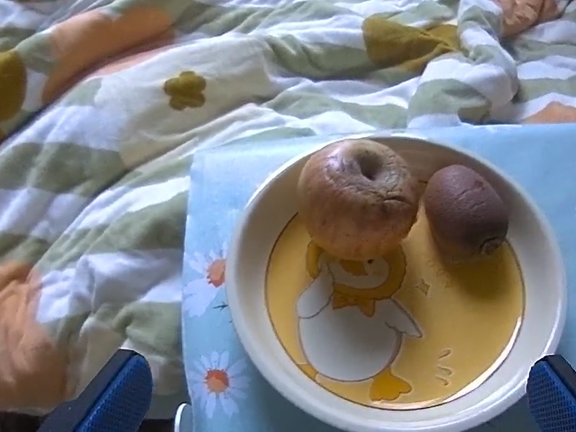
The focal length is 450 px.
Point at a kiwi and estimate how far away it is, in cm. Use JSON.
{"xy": [467, 213], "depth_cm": 26.1}
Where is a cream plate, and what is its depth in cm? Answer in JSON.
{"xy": [402, 345], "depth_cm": 24.9}
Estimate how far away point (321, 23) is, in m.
0.700
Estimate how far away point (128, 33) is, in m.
0.655
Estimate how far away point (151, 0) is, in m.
0.661
